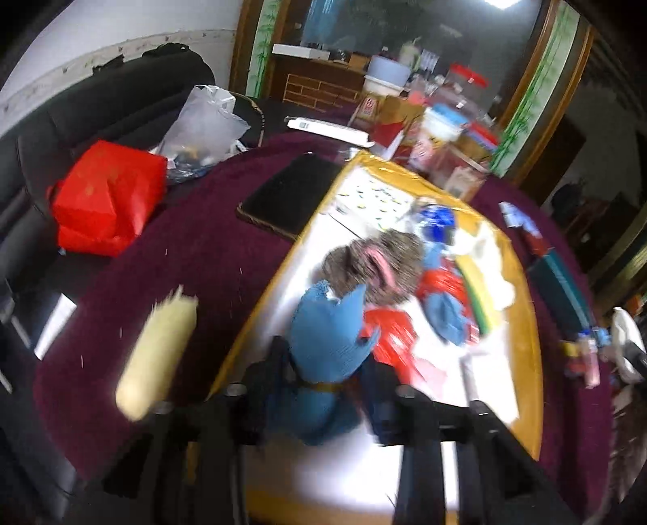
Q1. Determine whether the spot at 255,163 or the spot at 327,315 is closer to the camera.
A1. the spot at 327,315

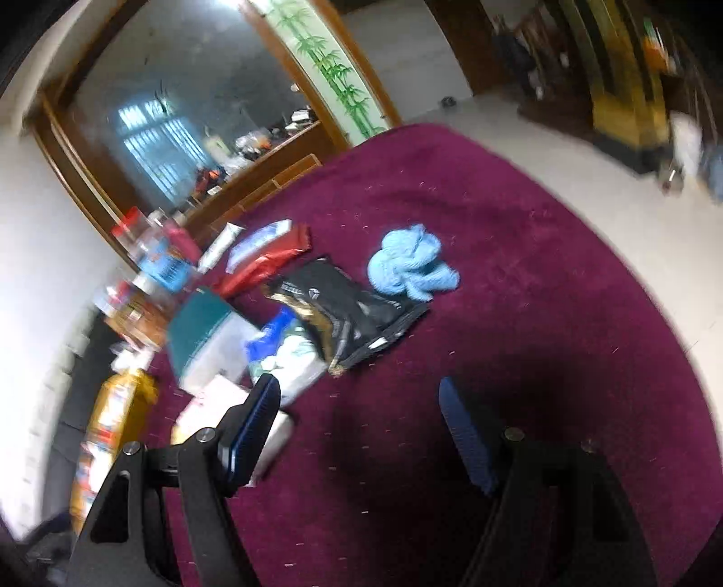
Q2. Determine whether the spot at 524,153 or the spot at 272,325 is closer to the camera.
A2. the spot at 272,325

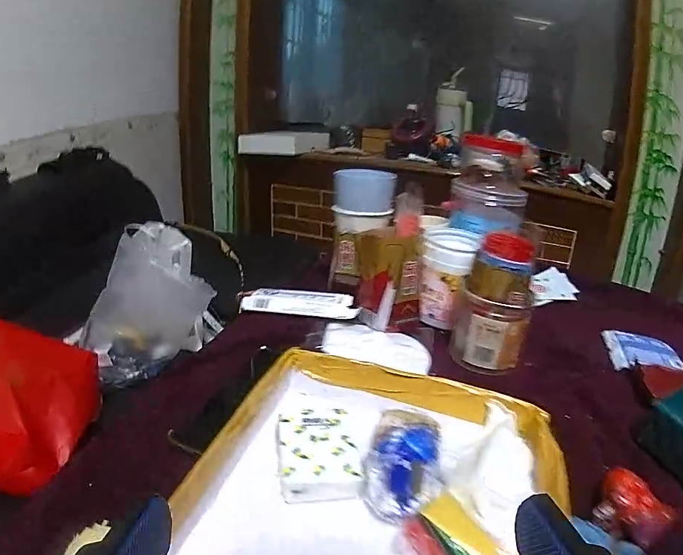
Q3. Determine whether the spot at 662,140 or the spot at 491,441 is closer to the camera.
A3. the spot at 491,441

